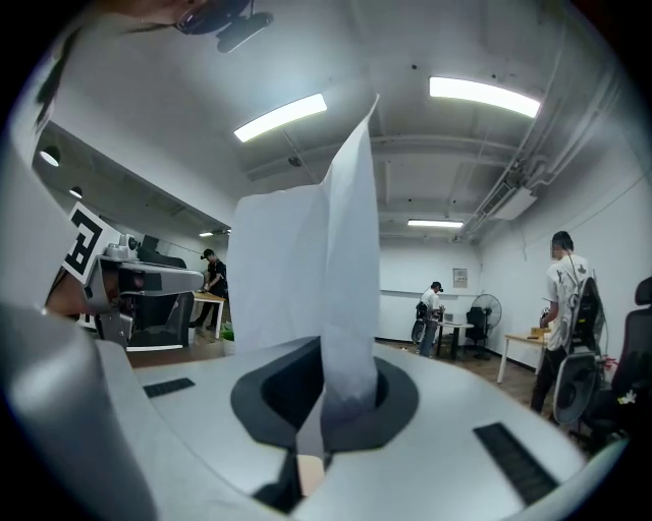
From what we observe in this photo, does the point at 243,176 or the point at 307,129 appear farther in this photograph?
the point at 243,176

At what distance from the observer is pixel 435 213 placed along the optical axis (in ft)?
9.849

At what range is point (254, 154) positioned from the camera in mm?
2541

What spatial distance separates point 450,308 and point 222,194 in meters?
6.023

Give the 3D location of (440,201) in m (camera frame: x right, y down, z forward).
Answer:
(2.517, -1.361, 2.964)

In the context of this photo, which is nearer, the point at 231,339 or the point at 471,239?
the point at 231,339

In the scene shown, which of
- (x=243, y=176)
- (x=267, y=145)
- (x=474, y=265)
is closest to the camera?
(x=267, y=145)

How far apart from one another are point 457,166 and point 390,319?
154.16 inches

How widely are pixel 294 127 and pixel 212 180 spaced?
5.761 ft

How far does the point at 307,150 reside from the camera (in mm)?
2458

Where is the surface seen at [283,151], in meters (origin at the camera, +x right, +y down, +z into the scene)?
(-0.882, -2.083, 2.481)

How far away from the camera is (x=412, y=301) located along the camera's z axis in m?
3.910

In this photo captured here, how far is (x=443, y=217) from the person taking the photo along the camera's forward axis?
3053 mm

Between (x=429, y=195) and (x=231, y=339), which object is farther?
(x=429, y=195)

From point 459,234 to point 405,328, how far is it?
9.791 feet

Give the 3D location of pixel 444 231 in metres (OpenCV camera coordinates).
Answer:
(3.123, -0.818, 3.625)

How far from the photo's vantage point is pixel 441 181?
2447 mm

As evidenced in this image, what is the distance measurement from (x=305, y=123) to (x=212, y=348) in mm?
2977

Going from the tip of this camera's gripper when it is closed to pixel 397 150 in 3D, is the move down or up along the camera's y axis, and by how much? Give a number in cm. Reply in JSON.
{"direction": "up", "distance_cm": 181.1}

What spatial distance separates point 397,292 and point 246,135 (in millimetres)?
4635

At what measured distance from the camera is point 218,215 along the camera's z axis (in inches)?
98.46

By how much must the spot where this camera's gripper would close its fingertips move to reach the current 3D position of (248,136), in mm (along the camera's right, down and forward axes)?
(-999, -1576, 1339)

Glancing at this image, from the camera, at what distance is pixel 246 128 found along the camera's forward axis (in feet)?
4.372

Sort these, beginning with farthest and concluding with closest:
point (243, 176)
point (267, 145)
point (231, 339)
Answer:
point (243, 176)
point (267, 145)
point (231, 339)

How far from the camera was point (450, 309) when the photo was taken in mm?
3454

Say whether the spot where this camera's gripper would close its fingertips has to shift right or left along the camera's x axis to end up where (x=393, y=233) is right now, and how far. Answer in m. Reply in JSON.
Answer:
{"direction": "right", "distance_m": 1.778}

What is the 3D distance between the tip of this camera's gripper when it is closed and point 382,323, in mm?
4552
